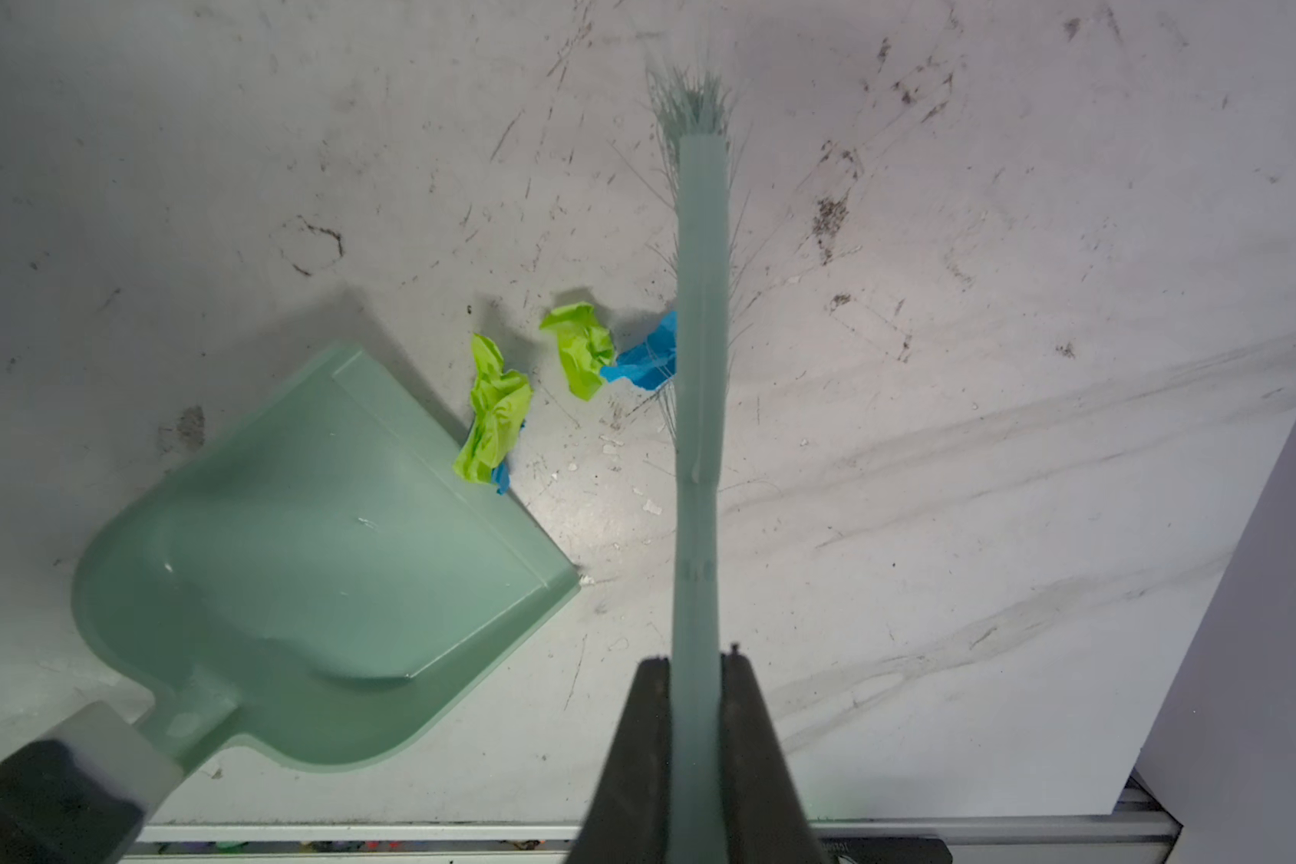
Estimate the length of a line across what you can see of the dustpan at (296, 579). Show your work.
Physical size ≈ 14.6 cm
Opposite edges: (191, 461), (426, 726)
Size in pixels = √((426 − 191)² + (726 − 461)²) = 354 px
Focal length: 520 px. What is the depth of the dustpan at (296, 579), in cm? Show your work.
Depth = focal length × physical size / size in pixels = 520 × 14.6 / 354 = 21.4 cm
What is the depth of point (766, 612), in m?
0.28
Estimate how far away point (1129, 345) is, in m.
0.29
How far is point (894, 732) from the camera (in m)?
0.32
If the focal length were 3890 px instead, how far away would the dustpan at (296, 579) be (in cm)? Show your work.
Depth = focal length × physical size / size in pixels = 3890 × 14.6 / 354 = 160.4 cm
